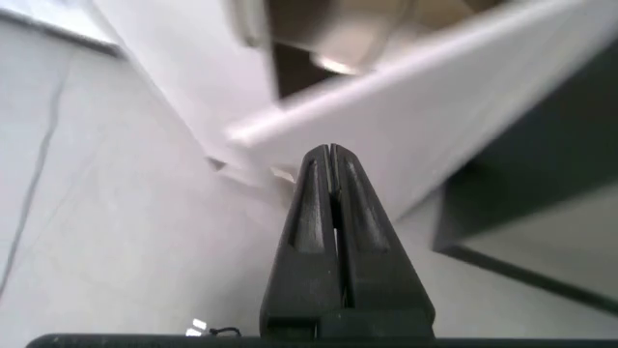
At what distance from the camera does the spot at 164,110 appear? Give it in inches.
Roughly 41.6in from the viewpoint.
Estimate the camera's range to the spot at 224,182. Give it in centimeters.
Its depth is about 95.5cm.
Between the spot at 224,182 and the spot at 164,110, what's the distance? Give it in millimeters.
They're about 346mm apart.
